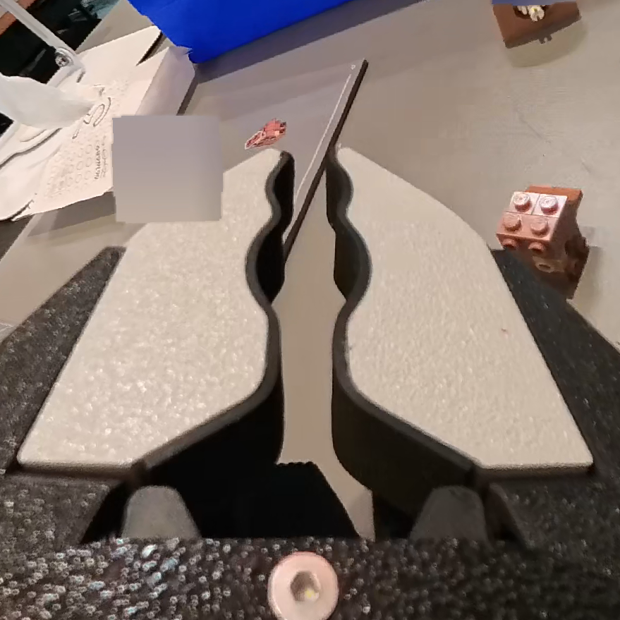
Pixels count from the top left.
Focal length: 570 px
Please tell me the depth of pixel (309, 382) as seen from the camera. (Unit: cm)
It's about 20.3 cm away.
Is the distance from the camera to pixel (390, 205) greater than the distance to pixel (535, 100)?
No.
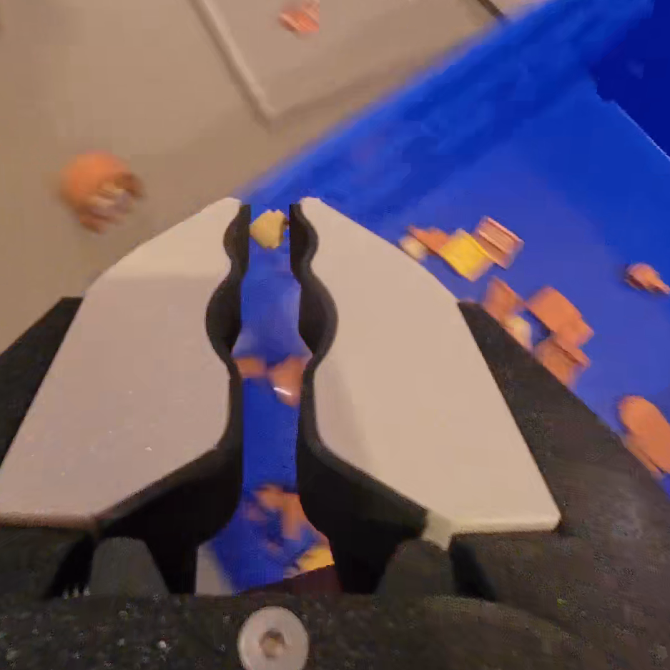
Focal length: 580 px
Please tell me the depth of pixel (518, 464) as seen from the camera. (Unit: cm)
It's about 7.6 cm away.
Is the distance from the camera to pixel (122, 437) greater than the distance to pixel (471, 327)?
No.
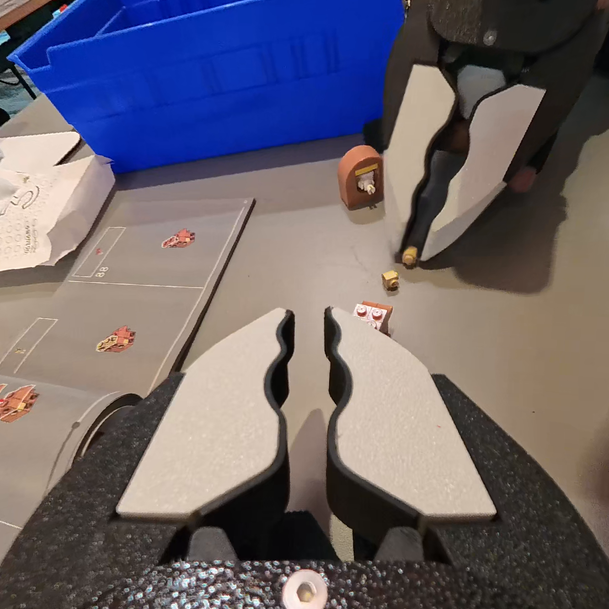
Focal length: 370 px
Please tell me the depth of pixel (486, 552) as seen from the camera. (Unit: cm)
It's about 5.3 cm away.
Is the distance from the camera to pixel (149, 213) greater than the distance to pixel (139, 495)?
Yes.
